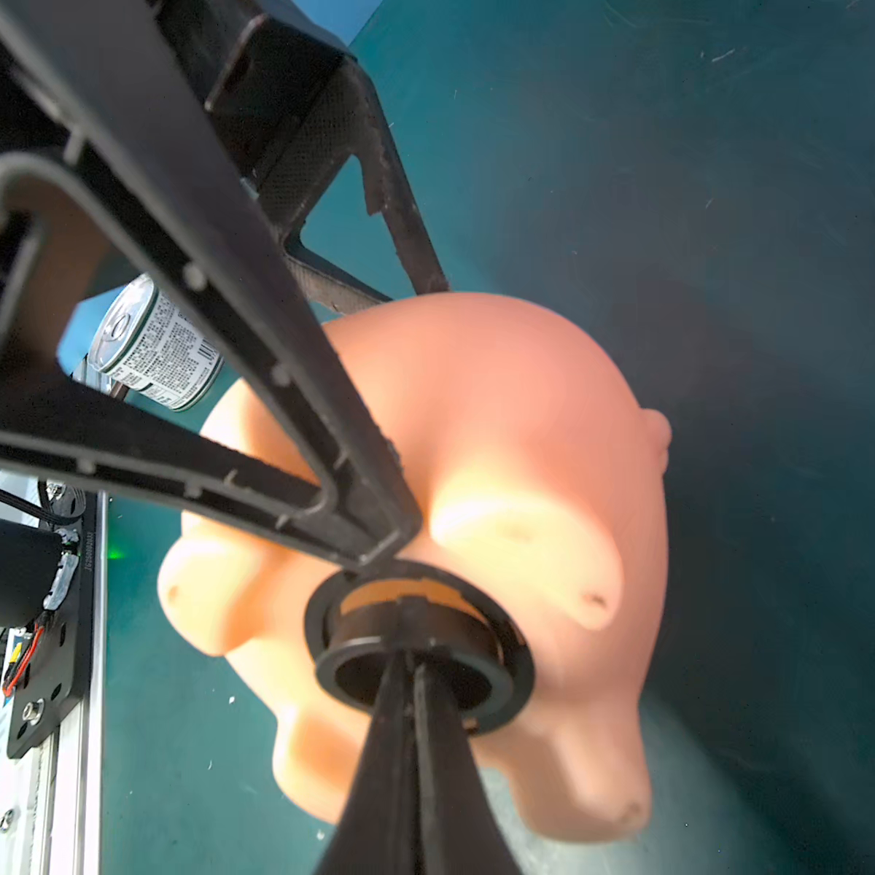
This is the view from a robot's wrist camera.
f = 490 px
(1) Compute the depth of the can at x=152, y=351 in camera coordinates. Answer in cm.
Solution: It's about 33.2 cm away.
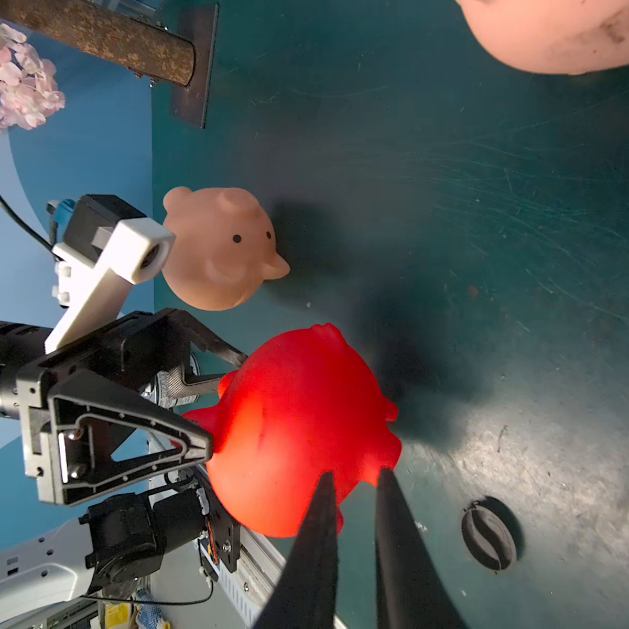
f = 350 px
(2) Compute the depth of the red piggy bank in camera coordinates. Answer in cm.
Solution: It's about 18.7 cm away.
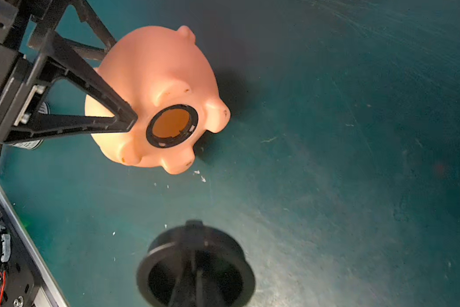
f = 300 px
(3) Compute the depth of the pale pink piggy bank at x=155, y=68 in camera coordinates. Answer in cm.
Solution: It's about 21.9 cm away.
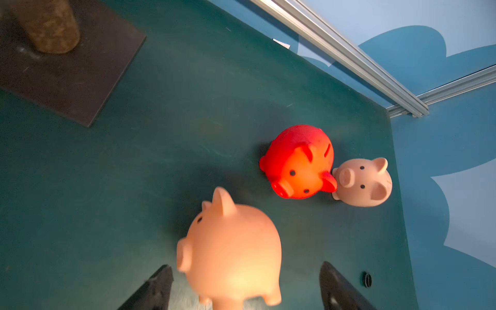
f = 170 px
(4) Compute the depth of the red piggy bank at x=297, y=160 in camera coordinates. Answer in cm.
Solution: It's about 24.3 cm away.
